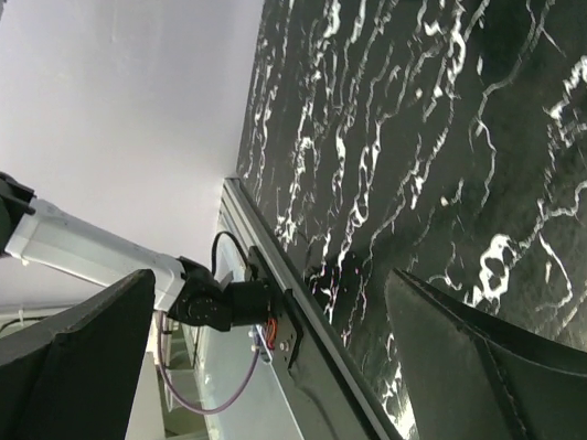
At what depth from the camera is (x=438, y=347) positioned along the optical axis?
0.336 feet

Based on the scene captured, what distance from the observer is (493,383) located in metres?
0.077

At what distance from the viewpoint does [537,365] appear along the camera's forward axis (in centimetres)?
6.7

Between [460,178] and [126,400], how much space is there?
0.264 m

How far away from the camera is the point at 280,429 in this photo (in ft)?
1.956

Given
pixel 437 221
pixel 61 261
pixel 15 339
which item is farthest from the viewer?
pixel 61 261

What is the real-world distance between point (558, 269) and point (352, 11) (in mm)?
313

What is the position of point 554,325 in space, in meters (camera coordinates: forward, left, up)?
(0.246, -0.146, -0.059)

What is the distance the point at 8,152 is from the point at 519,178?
721 mm

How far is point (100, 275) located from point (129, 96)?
34.3 centimetres

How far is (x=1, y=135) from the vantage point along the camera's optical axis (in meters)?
0.651

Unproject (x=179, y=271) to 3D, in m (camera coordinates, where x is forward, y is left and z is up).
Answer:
(0.528, 0.141, -0.064)

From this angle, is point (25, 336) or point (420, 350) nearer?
point (25, 336)

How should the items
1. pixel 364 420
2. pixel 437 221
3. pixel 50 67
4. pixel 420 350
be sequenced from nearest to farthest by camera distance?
pixel 420 350, pixel 437 221, pixel 364 420, pixel 50 67

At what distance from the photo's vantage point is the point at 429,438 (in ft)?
0.356

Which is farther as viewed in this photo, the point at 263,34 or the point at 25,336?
the point at 263,34

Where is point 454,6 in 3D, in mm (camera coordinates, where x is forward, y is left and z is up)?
(311, -114, 153)

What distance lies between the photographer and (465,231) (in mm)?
305

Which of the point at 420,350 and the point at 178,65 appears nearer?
the point at 420,350

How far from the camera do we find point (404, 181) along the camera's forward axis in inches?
14.27

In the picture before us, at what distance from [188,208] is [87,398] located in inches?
30.20

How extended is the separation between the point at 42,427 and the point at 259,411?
0.653 meters

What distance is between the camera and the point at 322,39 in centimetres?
48.5
